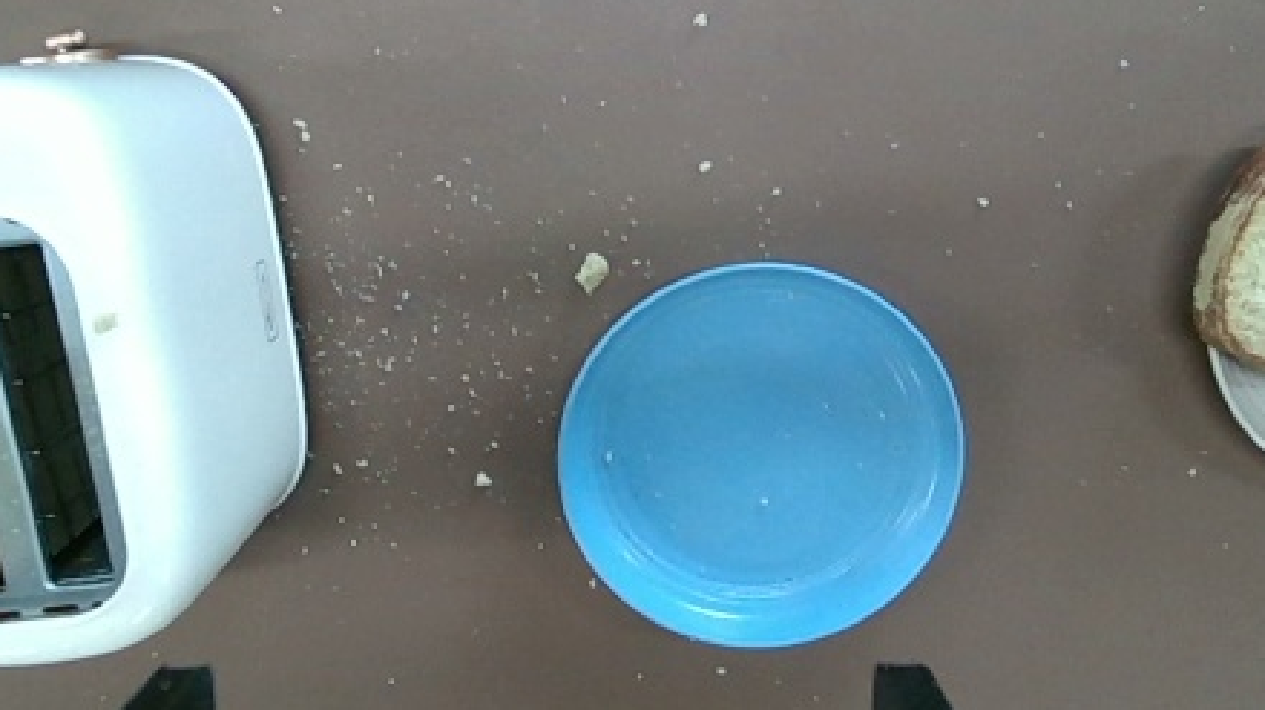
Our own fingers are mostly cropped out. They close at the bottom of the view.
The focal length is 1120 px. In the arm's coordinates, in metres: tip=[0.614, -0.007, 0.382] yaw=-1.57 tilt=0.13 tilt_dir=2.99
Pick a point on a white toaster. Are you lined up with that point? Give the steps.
White toaster: at (179, 286)
Spot straight below the gripper: (612, 226)
Gap right in the image ≈ -0.160 m
Gap up in the image ≈ 0.004 m
Image right, in the arm's axes = (cos(yaw), sin(yaw)) = (cos(-1.57), sin(-1.57)) = (0.001, -1.000)
Image up, in the arm's axes = (-sin(yaw), cos(yaw)) = (1.000, 0.001)
Move = gap right × image right + gap up × image up = -0.160 × (0.001, -1.000) + 0.004 × (1.000, 0.001) = (0.004, 0.160) m
Target = tip + move = (0.614, -0.007) + (0.004, 0.160) = (0.618, 0.153) m
Length of the move = √(0.004² + 0.160²) = 0.160 m
Lined up (within 0.02 m)? 0.160 ≥ 0.02, so no
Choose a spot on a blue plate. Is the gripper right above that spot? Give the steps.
Blue plate: at (760, 452)
Spot straight below the gripper: (612, 226)
Gap right in the image ≈ 0.072 m
Gap up in the image ≈ -0.115 m
Image right, in the arm's axes = (cos(yaw), sin(yaw)) = (cos(-1.57), sin(-1.57)) = (0.001, -1.000)
Image up, in the arm's axes = (-sin(yaw), cos(yaw)) = (1.000, 0.001)
Move = gap right × image right + gap up × image up = 0.072 × (0.001, -1.000) + (-0.115) × (1.000, 0.001) = (-0.115, -0.072) m
Target = tip + move = (0.614, -0.007) + (-0.115, -0.072) = (0.499, -0.079) m
Length of the move = √((-0.115)² + (-0.072)²) = 0.136 m
Lined up (within 0.02 m)? 0.136 ≥ 0.02, so no
